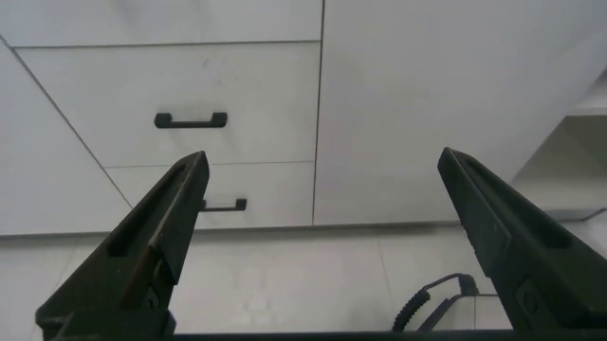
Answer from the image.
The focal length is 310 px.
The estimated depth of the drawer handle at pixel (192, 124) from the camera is 0.45 m.
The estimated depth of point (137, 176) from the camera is 0.56 m.
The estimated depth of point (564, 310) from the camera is 0.07 m.
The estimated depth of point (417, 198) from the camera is 0.67 m.
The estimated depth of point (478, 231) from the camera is 0.10 m.
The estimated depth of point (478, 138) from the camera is 0.53 m.
